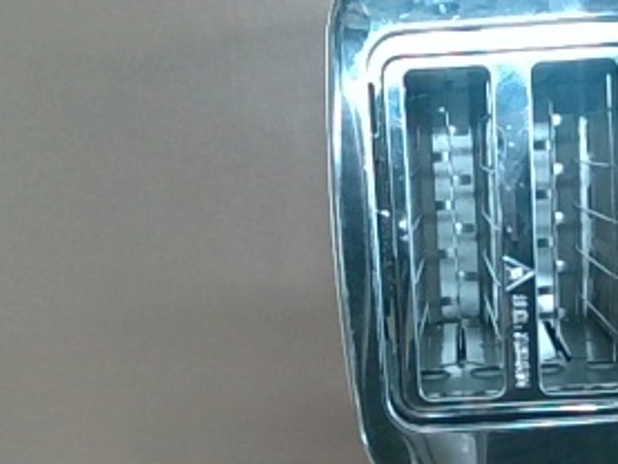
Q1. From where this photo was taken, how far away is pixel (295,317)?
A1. Pixel (295,317) sits about 22.0 in away.

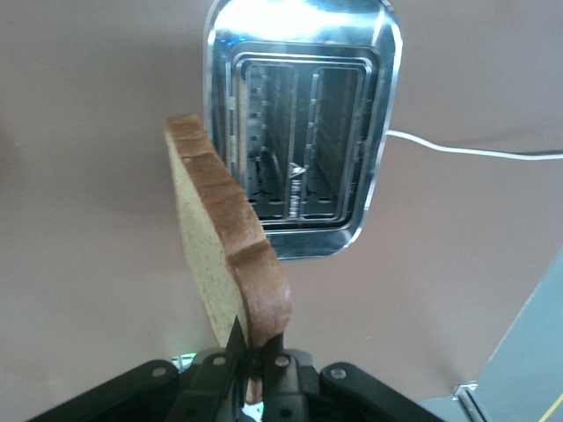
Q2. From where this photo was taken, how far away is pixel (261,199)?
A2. Pixel (261,199) sits about 13.3 in away.

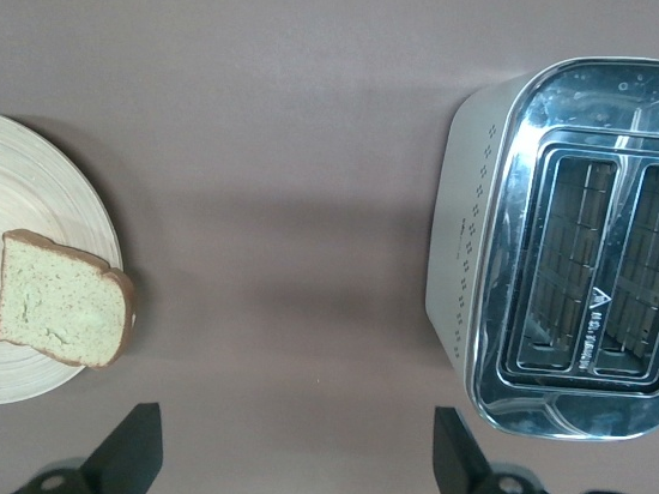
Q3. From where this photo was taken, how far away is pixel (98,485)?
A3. Pixel (98,485) sits about 4.4 in away.

